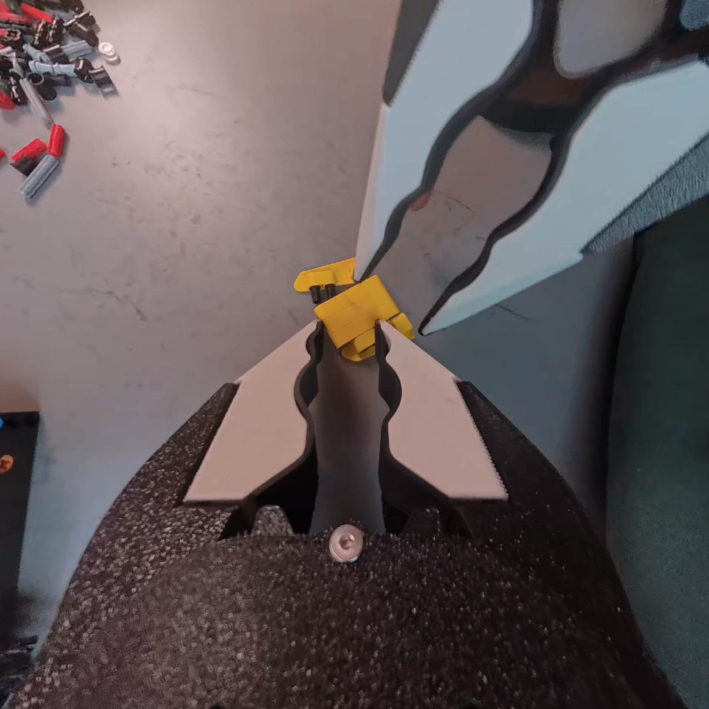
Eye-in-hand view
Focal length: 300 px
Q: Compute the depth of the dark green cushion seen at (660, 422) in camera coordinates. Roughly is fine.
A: 6 inches
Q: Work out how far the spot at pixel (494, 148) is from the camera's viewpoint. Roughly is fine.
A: 8 inches
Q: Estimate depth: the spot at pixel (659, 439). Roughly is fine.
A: 6 inches
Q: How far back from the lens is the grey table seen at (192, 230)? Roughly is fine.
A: 6 inches
